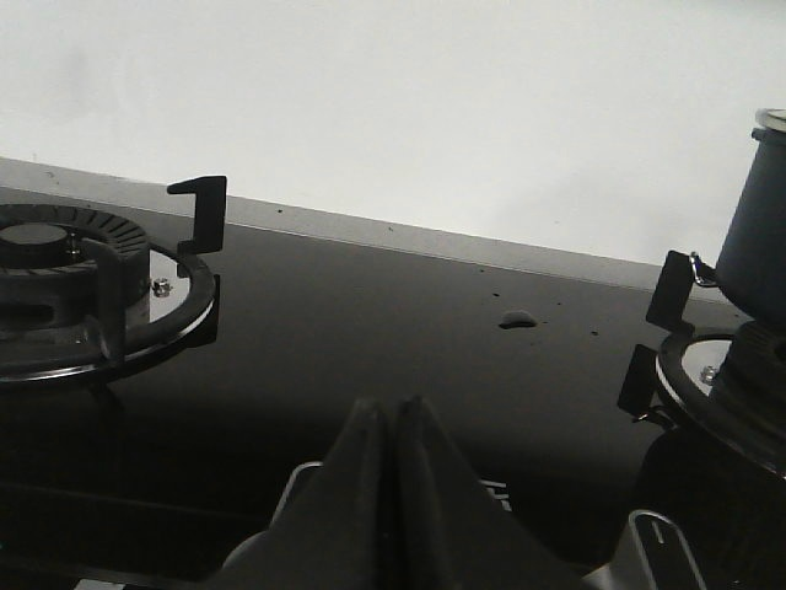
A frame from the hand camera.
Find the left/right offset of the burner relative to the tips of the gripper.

Centering the tool tip on the burner calls for a sideways translation of 16.9 cm to the left.

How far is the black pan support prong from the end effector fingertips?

Straight-line range from the fingertips to the black pan support prong: 30.1 cm.

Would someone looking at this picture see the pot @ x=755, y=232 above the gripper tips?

Yes.

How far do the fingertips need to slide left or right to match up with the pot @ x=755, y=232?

Taken left-right from the claw, the pot is located 17.8 cm to the right.

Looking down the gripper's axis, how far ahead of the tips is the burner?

The approach-axis offset between the TCP and the burner is 20.7 cm.

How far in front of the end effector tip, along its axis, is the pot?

The axial distance from the jaws to the pot is 18.3 cm.

